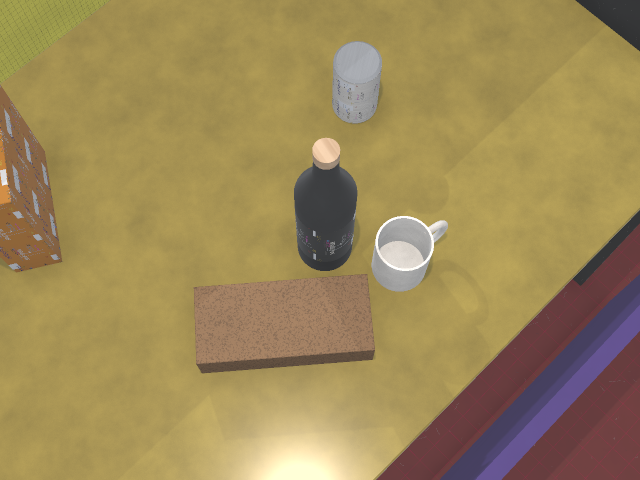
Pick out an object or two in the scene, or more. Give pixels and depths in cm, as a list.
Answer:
- bottle (325, 209): 102.7 cm
- can (356, 81): 118.2 cm

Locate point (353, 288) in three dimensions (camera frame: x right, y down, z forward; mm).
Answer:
(43, 63, 1147)

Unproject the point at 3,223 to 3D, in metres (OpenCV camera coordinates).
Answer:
(-0.381, -0.020, 1.065)

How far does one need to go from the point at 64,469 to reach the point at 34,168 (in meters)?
0.396

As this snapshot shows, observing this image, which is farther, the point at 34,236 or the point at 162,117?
the point at 162,117

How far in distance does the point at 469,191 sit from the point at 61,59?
2.096 ft

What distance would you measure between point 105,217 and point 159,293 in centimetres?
13.9

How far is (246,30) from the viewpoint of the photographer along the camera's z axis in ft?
4.428

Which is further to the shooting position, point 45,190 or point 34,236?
point 45,190

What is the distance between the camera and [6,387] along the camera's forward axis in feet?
3.813

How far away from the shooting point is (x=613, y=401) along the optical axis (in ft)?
6.419

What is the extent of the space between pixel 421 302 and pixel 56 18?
837 mm

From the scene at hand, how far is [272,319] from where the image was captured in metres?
1.133

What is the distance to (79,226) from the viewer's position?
1.240 metres

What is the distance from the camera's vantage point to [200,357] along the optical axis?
3.661 feet

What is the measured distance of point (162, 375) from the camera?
45.97 inches

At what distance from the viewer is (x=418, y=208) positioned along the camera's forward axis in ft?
4.098
